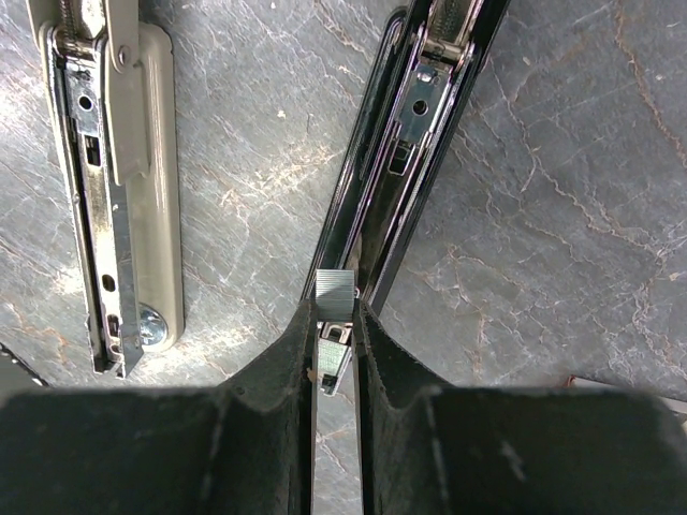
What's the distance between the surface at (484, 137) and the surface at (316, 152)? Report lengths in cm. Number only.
6.0

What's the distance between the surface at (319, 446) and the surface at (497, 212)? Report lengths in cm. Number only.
18.0

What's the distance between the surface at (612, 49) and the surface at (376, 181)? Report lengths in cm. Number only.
8.3

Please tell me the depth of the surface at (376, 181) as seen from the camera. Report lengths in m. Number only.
0.133

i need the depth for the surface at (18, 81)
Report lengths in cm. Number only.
15.5

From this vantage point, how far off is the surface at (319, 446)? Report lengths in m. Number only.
0.257

